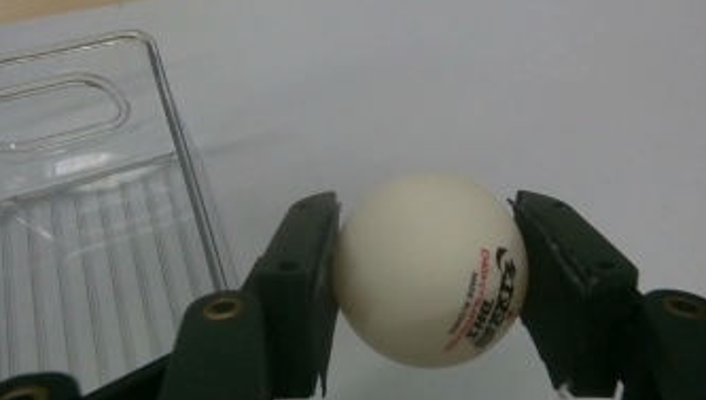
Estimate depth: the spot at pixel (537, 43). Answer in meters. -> 0.279 meters
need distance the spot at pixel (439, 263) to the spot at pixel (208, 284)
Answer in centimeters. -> 15.2 centimeters
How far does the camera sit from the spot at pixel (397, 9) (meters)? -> 0.288 meters
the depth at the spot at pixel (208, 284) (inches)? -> 8.1 inches
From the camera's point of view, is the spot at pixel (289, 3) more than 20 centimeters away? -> yes
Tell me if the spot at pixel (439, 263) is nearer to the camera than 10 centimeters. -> yes
